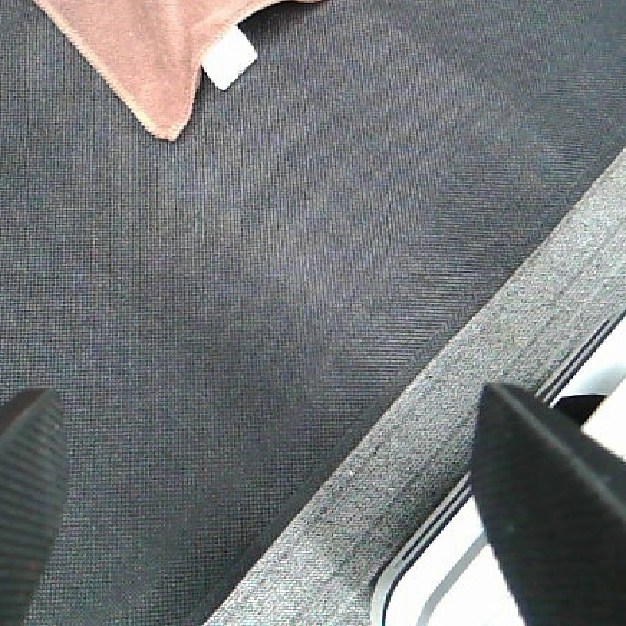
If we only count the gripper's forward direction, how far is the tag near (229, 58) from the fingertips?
I'd say 28.6cm.

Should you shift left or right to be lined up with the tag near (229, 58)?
Left, I think.

